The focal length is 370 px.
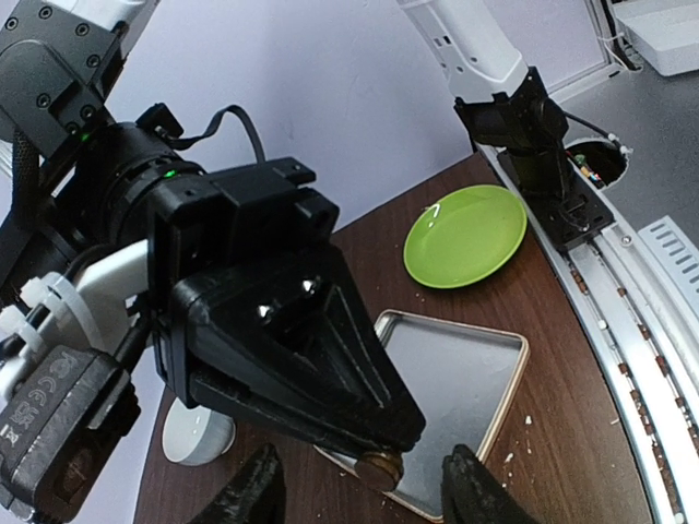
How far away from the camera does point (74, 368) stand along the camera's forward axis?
0.075 meters

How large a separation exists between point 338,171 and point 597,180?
401 millimetres

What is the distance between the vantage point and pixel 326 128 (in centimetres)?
54.3

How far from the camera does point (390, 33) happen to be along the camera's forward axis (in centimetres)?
44.5

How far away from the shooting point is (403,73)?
0.486 m

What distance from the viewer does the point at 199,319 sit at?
3.82 inches

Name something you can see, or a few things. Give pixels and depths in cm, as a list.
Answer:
- shiny metal tray (470,371): 30.9 cm
- green plate (466,235): 40.9 cm

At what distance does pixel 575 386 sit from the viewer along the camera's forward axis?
0.798 feet

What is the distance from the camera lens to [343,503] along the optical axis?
295 millimetres

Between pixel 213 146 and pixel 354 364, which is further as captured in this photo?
pixel 213 146

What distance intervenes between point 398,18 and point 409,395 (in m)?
0.508

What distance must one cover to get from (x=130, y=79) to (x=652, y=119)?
0.751 meters

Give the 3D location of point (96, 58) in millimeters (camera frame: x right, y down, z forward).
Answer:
(-116, -95, 115)

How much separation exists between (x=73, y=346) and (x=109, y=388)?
1.9 cm

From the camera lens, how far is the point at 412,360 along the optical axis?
0.354 metres

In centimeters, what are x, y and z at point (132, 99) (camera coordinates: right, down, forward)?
(-37.3, -28.5, 48.1)

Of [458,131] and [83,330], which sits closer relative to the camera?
[83,330]

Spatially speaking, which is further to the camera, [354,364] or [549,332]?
[549,332]
